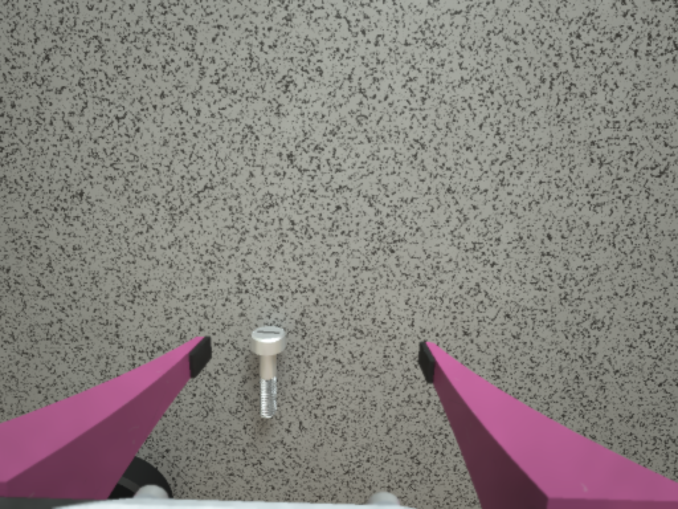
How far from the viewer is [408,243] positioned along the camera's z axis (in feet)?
0.663

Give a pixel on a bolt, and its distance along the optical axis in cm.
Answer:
(268,347), 19.4 cm

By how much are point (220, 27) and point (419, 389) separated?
0.274 metres

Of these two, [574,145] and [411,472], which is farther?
[411,472]

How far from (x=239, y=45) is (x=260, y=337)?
18.2 cm

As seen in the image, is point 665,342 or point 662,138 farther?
point 665,342

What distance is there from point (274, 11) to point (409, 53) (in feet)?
0.276

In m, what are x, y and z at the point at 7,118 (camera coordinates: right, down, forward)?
(-0.212, -0.087, 0.191)

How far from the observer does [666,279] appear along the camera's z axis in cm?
20.4

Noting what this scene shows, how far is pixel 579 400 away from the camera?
0.223 metres

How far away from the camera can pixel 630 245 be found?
0.200m

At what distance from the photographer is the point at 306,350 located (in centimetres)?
21.8

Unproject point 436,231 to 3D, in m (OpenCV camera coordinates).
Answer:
(0.065, -0.016, 0.200)

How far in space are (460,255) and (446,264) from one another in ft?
0.035

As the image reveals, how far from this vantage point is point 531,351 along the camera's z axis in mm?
216

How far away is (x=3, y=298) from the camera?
0.214m

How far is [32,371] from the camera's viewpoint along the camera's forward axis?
225mm

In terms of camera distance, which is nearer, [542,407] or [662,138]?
[662,138]
